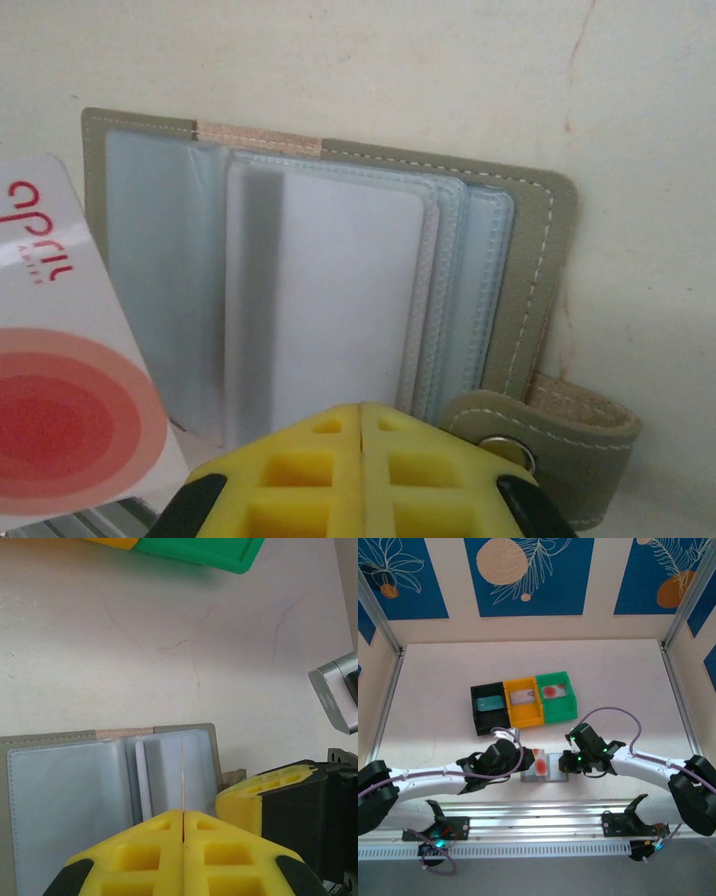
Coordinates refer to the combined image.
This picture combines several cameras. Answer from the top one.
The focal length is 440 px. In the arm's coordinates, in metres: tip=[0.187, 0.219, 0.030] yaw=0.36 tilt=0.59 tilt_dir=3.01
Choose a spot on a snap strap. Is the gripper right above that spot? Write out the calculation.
Snap strap: pixel (565, 432)
Where the gripper would land: (387, 403)
Offset right in the image ~ 0.039 m
Offset up in the image ~ 0.012 m (measured in the arm's xy plane; from this camera angle, the point appears below the landing spot)
Image right, in the arm's axes = (cos(yaw), sin(yaw)) = (cos(0.36), sin(0.36)) = (0.936, 0.352)
Image up, in the arm's axes = (-sin(yaw), cos(yaw)) = (-0.352, 0.936)
Move = offset right * image right + offset up * image up = 0.039 * (0.936, 0.352) + 0.012 * (-0.352, 0.936) = (0.032, 0.025) m
New position = tip + move = (0.187, 0.219) + (0.032, 0.025) = (0.219, 0.244) m
Distance to move = sqrt(0.032**2 + 0.025**2) = 0.041 m
Lined up (within 0.02 m)? 0.041 >= 0.02, so no
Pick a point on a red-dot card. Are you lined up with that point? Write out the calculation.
Red-dot card: pixel (61, 393)
Where the gripper would land: (387, 403)
Offset right in the image ~ -0.059 m
Offset up in the image ~ 0.005 m
Image right, in the arm's axes = (cos(yaw), sin(yaw)) = (cos(0.36), sin(0.36)) = (0.936, 0.352)
Image up, in the arm's axes = (-sin(yaw), cos(yaw)) = (-0.352, 0.936)
Move = offset right * image right + offset up * image up = -0.059 * (0.936, 0.352) + 0.005 * (-0.352, 0.936) = (-0.057, -0.016) m
New position = tip + move = (0.187, 0.219) + (-0.057, -0.016) = (0.130, 0.203) m
Distance to move = sqrt((-0.057)**2 + (-0.016)**2) = 0.059 m
Lined up (within 0.02 m)? 0.059 >= 0.02, so no
